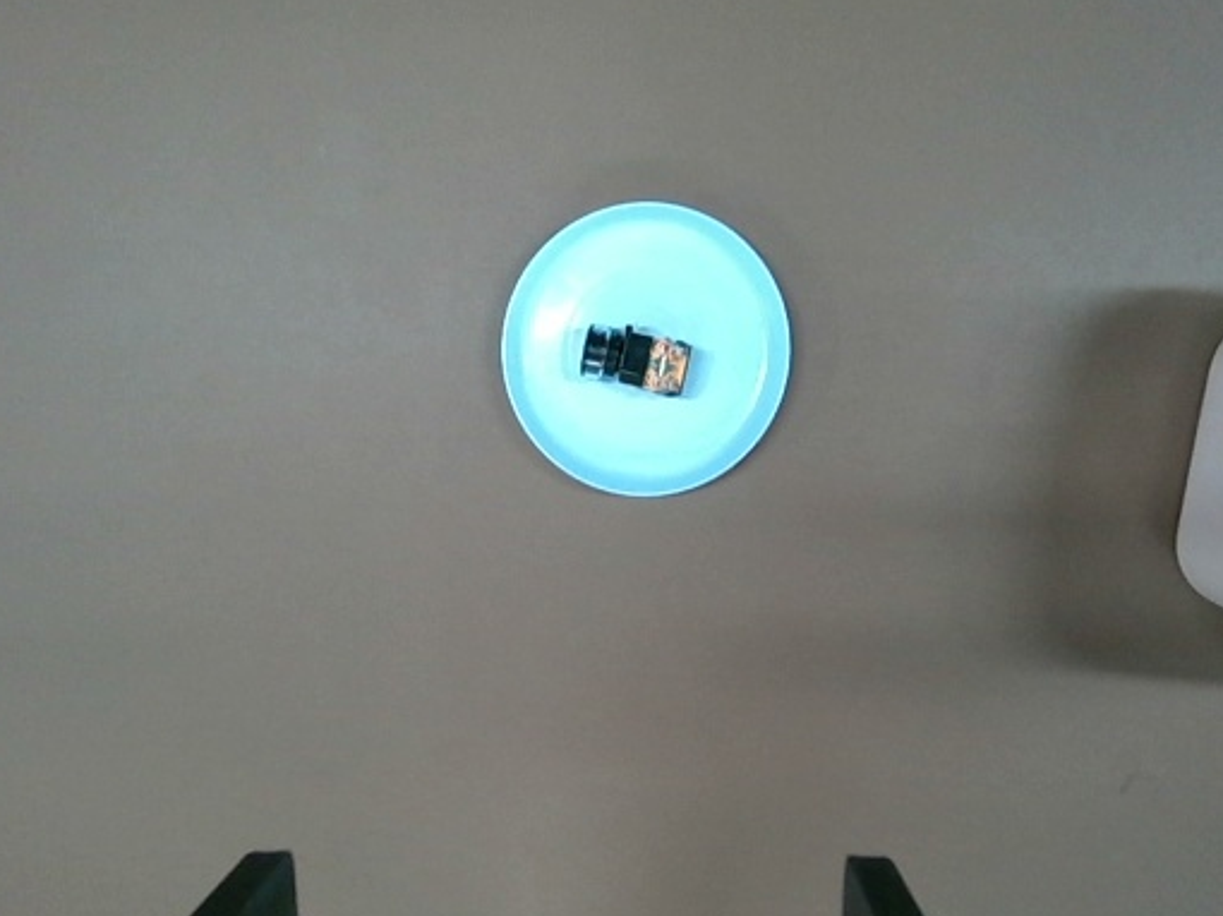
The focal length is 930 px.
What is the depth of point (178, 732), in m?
0.679
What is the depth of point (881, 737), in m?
0.655
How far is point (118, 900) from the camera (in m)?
0.706
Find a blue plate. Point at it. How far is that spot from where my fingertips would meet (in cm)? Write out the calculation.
Where the fingertips would meet: pixel (570, 908), depth ≈ 16.4 cm
Blue plate: pixel (660, 269), depth ≈ 59.8 cm
Forward = object depth − fingertip depth = 59.8 − 16.4 = 43.4 cm
Right of the fingertips ≈ 3.1 cm
Down from the fingertips ≈ -24.7 cm
Total distance = √(forward² + right² + down²) = √(43.4² + 3.1² + (-24.7)²) = 50.0 cm
